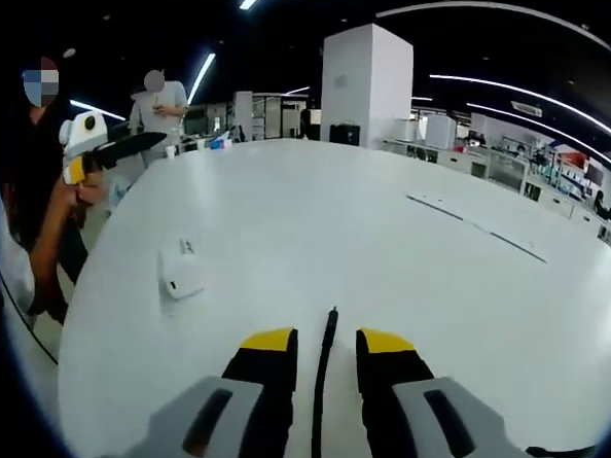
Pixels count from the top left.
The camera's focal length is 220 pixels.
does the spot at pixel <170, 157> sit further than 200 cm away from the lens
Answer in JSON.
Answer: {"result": false}
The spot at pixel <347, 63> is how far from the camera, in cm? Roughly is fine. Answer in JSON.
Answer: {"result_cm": 245}
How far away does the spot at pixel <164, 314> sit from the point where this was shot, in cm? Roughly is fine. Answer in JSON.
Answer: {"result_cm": 14}
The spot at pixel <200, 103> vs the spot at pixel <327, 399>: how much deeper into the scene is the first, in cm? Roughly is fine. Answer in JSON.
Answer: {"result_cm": 485}
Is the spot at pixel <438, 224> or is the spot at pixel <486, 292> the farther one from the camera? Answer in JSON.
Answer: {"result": "spot at pixel <438, 224>"}
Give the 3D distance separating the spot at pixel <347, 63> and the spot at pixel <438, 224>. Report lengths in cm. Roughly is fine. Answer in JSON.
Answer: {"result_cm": 327}
